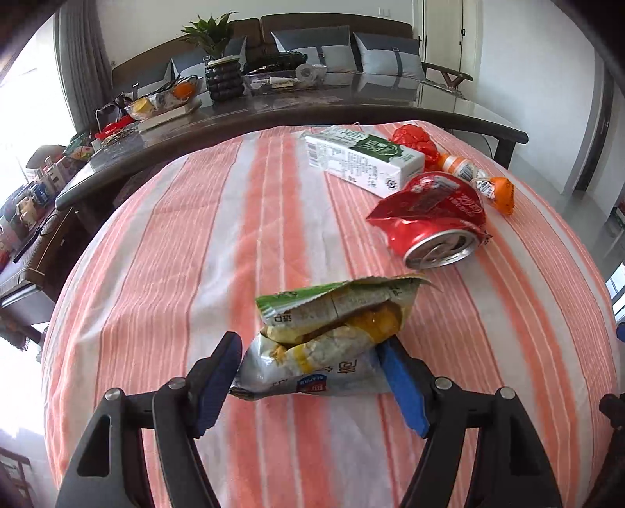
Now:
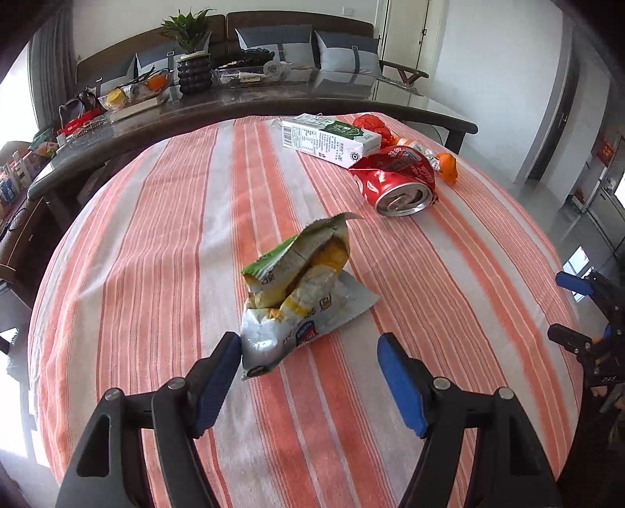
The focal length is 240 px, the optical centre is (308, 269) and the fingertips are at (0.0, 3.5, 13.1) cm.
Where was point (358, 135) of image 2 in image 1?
[395, 154]
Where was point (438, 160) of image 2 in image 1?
[493, 186]
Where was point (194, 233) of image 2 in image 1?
[191, 282]
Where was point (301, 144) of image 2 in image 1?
[328, 165]
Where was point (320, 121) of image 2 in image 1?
[351, 136]
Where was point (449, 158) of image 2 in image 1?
[506, 185]
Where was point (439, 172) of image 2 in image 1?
[493, 200]
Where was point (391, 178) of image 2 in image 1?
[422, 227]
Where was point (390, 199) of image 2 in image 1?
[425, 251]
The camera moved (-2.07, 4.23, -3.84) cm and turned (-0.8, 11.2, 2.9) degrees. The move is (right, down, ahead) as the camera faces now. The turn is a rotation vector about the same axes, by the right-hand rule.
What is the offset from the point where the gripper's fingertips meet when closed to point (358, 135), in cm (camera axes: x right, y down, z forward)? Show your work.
In image 1: (395, 154)
Lens distortion: too large to triangulate
Depth ~ 23.0 cm
Right of the camera ~ 5.5 cm
Down from the camera ~ -14.8 cm
From the fingertips = (right, down, depth) - fingertips = (5.5, -14.8, 23.0) - (0.0, 3.5, 13.1) = (5.5, -18.3, 9.9) cm
Is that point where the fingertips would close? no
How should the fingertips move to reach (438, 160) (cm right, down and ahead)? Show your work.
In image 1: (493, 186)
Lens distortion: too large to triangulate
Depth ~ 24.3 cm
Right of the camera ~ 16.2 cm
Down from the camera ~ -13.5 cm
From the fingertips = (right, down, depth) - fingertips = (16.2, -13.5, 24.3) - (0.0, 3.5, 13.1) = (16.2, -17.0, 11.2) cm
Is that point where the fingertips would close? no
